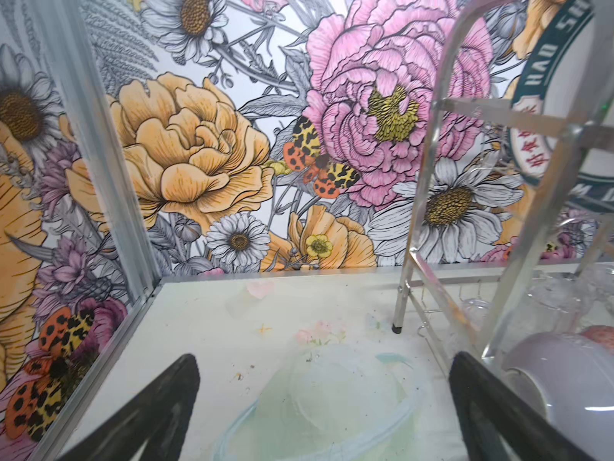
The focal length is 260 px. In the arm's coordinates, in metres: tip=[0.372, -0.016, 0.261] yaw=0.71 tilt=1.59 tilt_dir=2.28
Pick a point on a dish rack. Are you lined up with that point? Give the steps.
Dish rack: pixel (579, 131)
Going straight down, the gripper lands: below the picture
Gap right in the picture ≈ 0.143 m
Gap up in the picture ≈ 0.085 m
Picture right, in the arm's axes = (cos(yaw), sin(yaw)) = (cos(0.71), sin(0.71)) = (0.758, 0.652)
Picture up, in the arm's axes = (-sin(yaw), cos(yaw)) = (-0.652, 0.758)
Move = gap right × picture right + gap up × picture up = 0.143 × (0.758, 0.652) + 0.085 × (-0.652, 0.758) = (0.053, 0.158) m
New position = tip + move = (0.372, -0.016) + (0.053, 0.158) = (0.425, 0.142) m
Distance to move = √(0.053² + 0.158²) = 0.167 m
Lined up (within 0.02 m)? 0.167 ≥ 0.02, so no
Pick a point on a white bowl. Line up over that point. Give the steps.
White bowl: pixel (600, 410)
Going straight down, the gripper lands: below the picture
Gap right in the picture ≈ 0.220 m
Gap up in the picture ≈ 0.057 m
Picture right, in the arm's axes = (cos(yaw), sin(yaw)) = (cos(0.71), sin(0.71)) = (0.758, 0.652)
Picture up, in the arm's axes = (-sin(yaw), cos(yaw)) = (-0.652, 0.758)
Move = gap right × picture right + gap up × picture up = 0.220 × (0.758, 0.652) + 0.057 × (-0.652, 0.758) = (0.130, 0.187) m
New position = tip + move = (0.372, -0.016) + (0.130, 0.187) = (0.502, 0.171) m
Distance to move = √(0.130² + 0.187²) = 0.228 m
Lined up before moving (within 0.02 m)? 0.228 ≥ 0.02, so no
